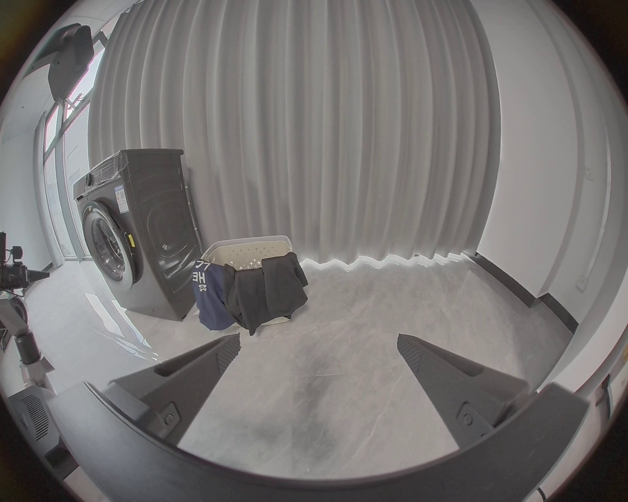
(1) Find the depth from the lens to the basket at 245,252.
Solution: 82.1 cm
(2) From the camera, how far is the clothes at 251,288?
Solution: 59.3 cm
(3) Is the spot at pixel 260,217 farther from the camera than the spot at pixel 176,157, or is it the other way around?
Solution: The spot at pixel 260,217
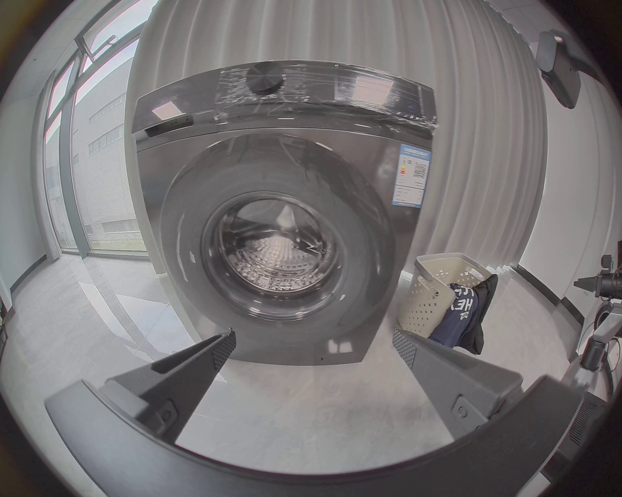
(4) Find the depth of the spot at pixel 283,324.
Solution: 40.7 cm
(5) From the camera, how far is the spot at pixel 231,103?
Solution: 19.5 cm
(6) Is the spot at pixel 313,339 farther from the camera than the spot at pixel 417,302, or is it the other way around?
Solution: The spot at pixel 417,302
